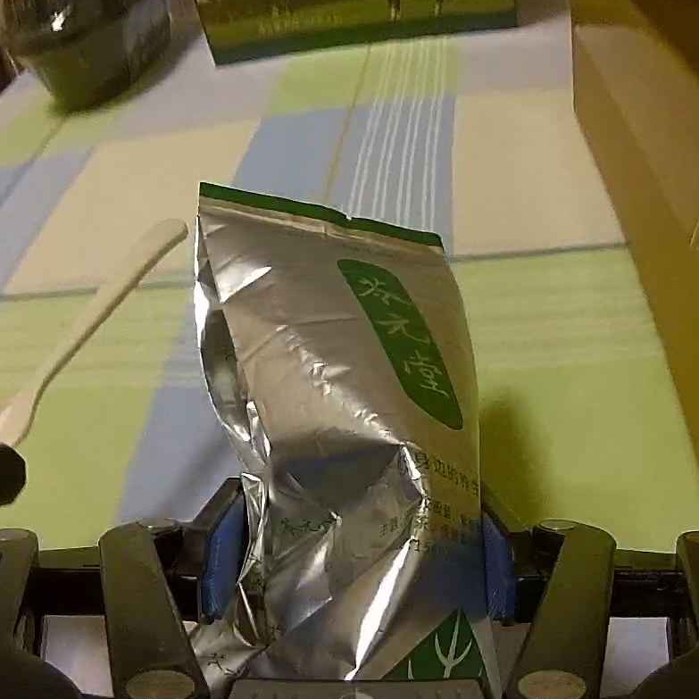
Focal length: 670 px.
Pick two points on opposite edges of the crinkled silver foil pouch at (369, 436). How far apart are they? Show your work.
Actual span ≈ 4.9 cm
Endpoints: (228, 436), (478, 436)
Span in the image = 478 − 228 = 250 px
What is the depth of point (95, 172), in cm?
49.0
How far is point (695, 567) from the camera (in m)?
0.077
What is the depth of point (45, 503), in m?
0.289
